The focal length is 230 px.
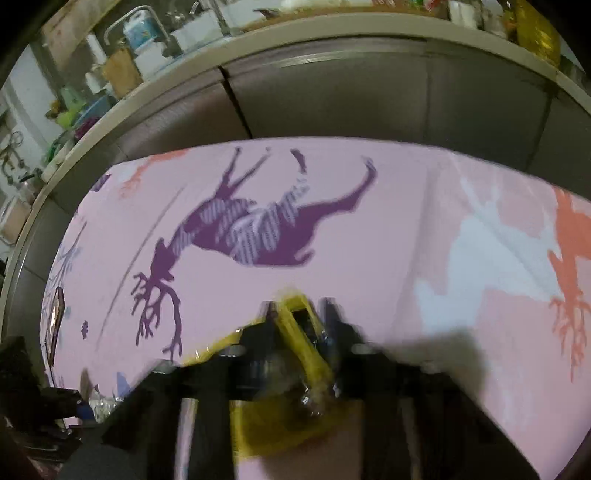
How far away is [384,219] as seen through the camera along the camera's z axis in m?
0.148

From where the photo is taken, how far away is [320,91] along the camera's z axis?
1.061 ft

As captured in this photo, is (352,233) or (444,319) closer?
(444,319)

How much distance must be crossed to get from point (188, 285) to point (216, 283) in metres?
0.028

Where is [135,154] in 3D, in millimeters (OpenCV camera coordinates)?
(-414, -252, 429)

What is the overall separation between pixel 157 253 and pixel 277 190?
0.441 ft

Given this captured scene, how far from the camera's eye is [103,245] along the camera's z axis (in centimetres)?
24.9

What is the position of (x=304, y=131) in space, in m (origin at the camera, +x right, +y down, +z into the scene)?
(0.012, -0.237, 0.398)

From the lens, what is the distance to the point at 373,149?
0.191 metres

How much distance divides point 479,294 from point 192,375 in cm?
15.6

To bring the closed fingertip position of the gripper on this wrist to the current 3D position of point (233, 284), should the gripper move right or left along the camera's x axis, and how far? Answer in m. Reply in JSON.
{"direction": "left", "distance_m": 0.046}

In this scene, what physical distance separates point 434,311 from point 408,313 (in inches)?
0.65

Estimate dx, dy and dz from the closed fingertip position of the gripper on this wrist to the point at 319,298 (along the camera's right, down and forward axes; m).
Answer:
(0.012, -0.009, 0.005)

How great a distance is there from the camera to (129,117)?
1.099ft

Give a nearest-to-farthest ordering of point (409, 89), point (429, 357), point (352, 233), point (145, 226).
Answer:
point (429, 357)
point (352, 233)
point (145, 226)
point (409, 89)

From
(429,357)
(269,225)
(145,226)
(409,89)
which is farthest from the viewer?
(409,89)

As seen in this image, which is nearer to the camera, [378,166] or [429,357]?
[429,357]

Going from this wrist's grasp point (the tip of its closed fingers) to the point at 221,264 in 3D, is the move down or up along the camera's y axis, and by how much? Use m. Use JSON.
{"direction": "up", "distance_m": 0.027}

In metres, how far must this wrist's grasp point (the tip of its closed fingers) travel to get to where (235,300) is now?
0.047

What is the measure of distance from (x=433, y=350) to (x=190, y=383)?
117 millimetres

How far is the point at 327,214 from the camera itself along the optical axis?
0.163 metres

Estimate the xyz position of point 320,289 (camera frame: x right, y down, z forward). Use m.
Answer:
(0.014, 0.022, 0.137)

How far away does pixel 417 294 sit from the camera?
0.118 meters

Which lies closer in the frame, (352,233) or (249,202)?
(352,233)

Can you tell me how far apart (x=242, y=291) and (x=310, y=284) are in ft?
0.155

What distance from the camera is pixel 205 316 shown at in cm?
14.8

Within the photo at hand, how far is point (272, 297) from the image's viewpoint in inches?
5.63
